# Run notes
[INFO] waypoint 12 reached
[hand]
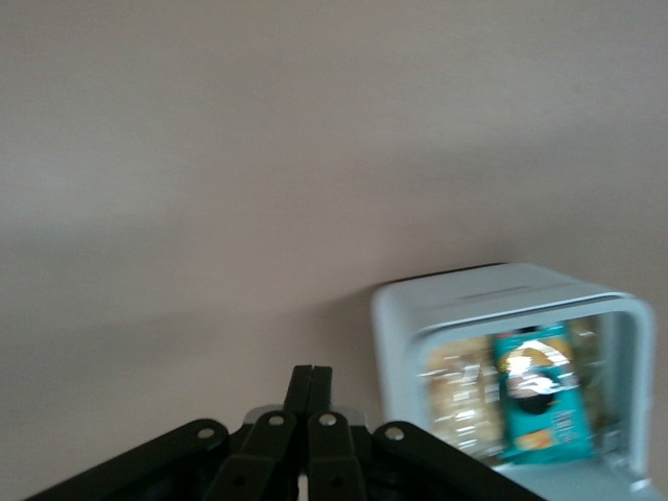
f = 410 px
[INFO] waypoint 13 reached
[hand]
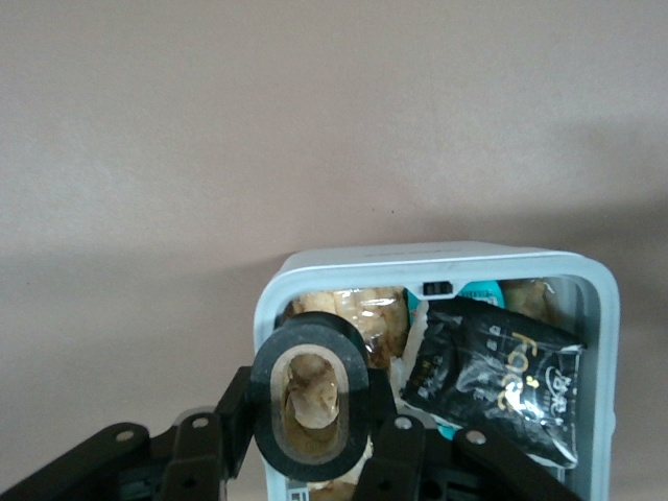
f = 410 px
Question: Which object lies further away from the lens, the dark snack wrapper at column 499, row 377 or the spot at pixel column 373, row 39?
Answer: I think the spot at pixel column 373, row 39.

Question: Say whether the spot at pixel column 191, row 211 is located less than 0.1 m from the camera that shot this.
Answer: no

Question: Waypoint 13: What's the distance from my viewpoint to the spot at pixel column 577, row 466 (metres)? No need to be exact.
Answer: 0.18 m, roughly.

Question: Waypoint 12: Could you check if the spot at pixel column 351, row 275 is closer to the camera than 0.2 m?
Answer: no

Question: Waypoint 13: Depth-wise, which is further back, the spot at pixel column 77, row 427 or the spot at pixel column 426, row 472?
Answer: The spot at pixel column 77, row 427 is the farther one.

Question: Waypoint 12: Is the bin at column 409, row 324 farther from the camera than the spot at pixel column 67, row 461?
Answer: no

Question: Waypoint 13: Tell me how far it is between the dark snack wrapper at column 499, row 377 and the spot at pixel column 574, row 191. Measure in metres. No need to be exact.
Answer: Approximately 0.17 m.

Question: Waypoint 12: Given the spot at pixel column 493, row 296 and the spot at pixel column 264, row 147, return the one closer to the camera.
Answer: The spot at pixel column 493, row 296.

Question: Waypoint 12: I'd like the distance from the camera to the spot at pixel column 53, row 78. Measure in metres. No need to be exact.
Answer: Roughly 0.28 m from the viewpoint.

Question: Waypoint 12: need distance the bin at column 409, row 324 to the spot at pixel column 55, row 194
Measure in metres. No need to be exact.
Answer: It comes to 0.27 m.

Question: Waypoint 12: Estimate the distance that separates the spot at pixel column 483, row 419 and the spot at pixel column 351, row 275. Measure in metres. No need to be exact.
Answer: Somewhere around 0.14 m.

